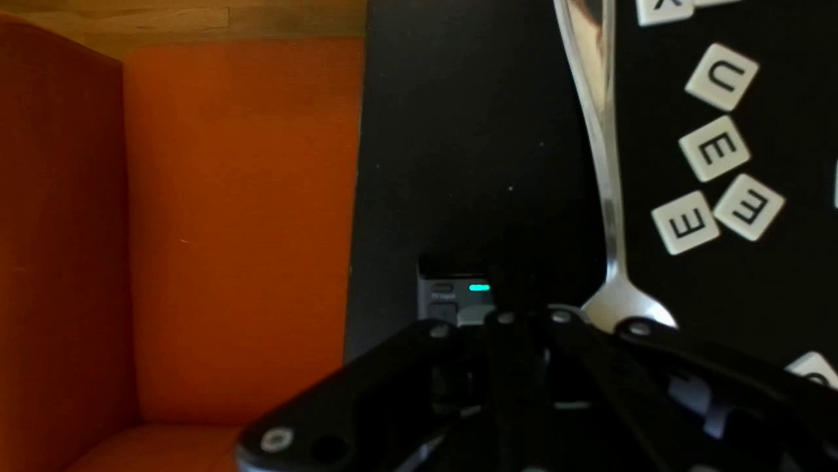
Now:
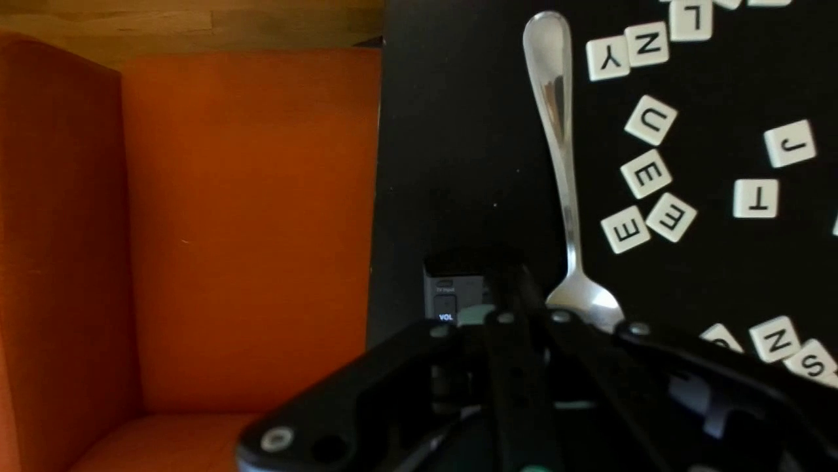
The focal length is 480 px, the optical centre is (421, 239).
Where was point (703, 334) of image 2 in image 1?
[791, 366]
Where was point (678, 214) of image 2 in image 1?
[759, 202]
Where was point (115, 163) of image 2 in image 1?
[114, 157]
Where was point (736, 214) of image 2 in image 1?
[835, 203]
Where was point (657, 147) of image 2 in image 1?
[730, 112]
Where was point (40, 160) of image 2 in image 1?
[30, 151]
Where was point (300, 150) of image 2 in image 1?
[307, 144]
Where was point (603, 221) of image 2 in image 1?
[655, 211]
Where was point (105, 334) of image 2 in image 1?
[98, 336]
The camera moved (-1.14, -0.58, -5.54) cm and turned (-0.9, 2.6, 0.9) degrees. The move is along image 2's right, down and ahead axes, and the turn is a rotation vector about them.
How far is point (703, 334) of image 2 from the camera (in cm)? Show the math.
Match in image 1: (791, 366)
Lens distortion: small
Without the rotation = (791, 366) rotated by (0.9, -2.6, -0.9) degrees = (758, 349)
Disparity in x = 758 − 703 = 55 px
Pixels from centre = 758 − 421 = 337 px
Depth = (focal length × move right − pixels from centre × move ahead) / disparity = (480 × (-1.14) − 337 × (-5.54)) / 55 = (-547.2 − (-1866.98)) / 55 = 1319.78 / 55 = 24.0 cm
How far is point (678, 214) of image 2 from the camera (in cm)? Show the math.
Match in image 1: (759, 202)
Lens distortion: small
Without the rotation = (759, 202) rotated by (0.9, -2.6, -0.9) degrees = (727, 191)
Disparity in x = 727 − 678 = 49 px
Pixels from centre = 727 − 421 = 306 px
Depth = (focal length × move right − pixels from centre × move ahead) / disparity = (480 × (-1.14) − 306 × (-5.54)) / 49 = (-547.2 − (-1695.24)) / 49 = 1148.04 / 49 = 23.4 cm
